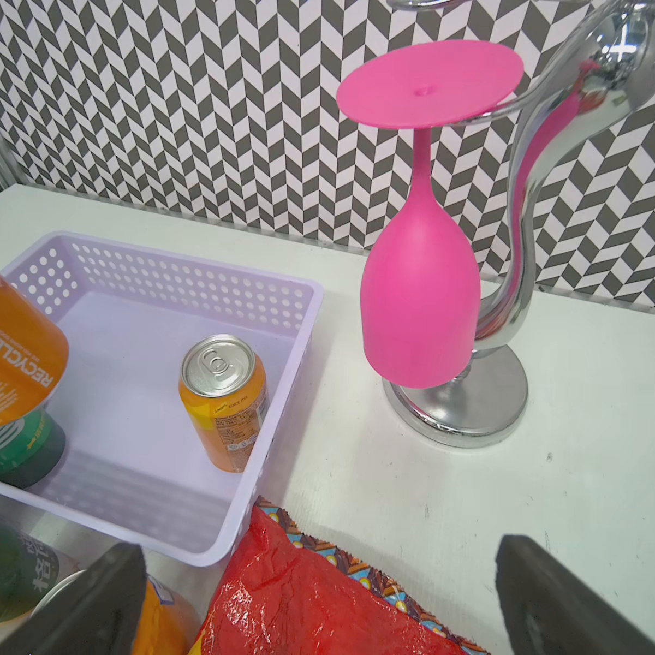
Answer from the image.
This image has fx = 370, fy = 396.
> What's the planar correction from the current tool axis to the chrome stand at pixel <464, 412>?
right by 0.158 m, down by 0.126 m
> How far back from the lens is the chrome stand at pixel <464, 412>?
0.349 m
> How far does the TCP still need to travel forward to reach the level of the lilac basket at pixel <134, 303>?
0.359 m
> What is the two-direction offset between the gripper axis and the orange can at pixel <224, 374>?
left by 0.055 m, down by 0.055 m
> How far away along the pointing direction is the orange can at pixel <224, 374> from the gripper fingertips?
0.170 m
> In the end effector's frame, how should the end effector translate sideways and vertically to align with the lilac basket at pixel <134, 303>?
left by 0.201 m, down by 0.077 m
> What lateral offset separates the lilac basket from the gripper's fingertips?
left by 0.201 m
